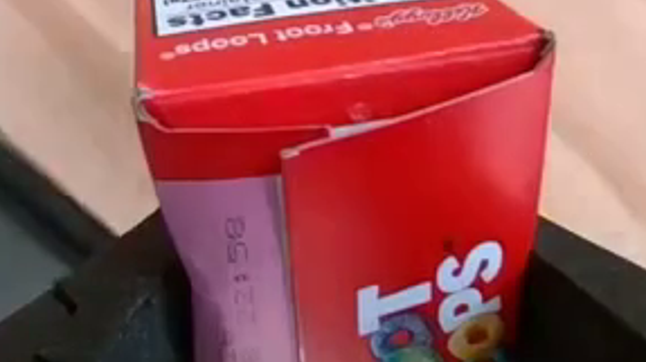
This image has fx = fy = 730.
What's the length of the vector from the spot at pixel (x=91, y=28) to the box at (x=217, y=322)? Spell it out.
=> Eighteen centimetres
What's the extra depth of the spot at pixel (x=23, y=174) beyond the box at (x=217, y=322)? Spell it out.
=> Seventeen centimetres
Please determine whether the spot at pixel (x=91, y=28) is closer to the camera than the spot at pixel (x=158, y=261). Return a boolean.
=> False
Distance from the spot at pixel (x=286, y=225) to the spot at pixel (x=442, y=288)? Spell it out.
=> Two centimetres
